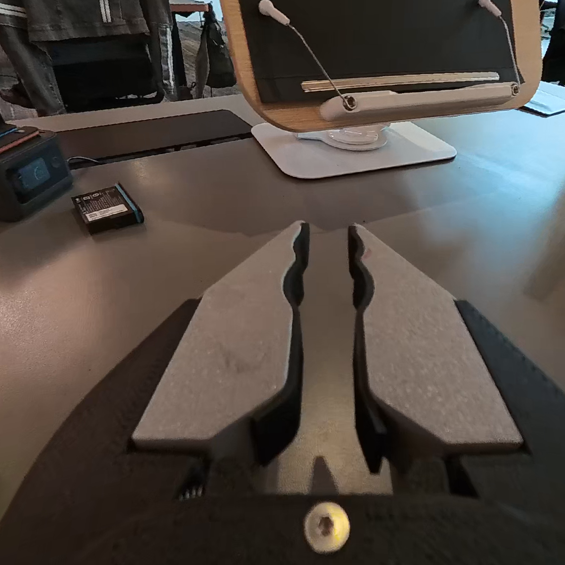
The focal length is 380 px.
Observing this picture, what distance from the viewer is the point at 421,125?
0.52m

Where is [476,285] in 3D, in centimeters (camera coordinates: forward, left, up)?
(26.2, -14.4, -0.1)

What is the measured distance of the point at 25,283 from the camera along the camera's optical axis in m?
0.28

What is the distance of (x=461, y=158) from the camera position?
1.422 feet

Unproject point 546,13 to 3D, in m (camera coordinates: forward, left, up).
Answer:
(3.678, -2.938, 2.977)

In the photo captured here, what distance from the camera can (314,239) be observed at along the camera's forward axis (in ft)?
1.01

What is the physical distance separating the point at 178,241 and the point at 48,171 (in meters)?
0.14

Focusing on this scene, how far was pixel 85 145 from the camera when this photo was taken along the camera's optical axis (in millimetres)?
450

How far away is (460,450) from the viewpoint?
0.06 meters

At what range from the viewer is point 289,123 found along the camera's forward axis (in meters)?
0.29

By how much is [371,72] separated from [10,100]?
2.63 metres

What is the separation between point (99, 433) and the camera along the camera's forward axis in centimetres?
7.1

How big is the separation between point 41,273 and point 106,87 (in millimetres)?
1756

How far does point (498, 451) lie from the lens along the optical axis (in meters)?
0.06

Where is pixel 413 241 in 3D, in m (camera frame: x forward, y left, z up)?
(0.304, -0.113, 0.036)
